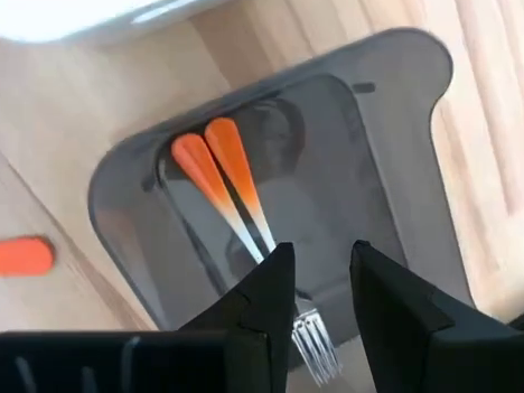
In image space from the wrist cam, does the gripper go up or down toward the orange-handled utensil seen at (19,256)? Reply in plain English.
Down in the wrist-cam view.
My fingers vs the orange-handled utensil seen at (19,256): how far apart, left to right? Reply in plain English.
It's 0.154 m left.
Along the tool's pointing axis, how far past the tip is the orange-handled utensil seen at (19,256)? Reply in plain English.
Roughly 0.071 m.
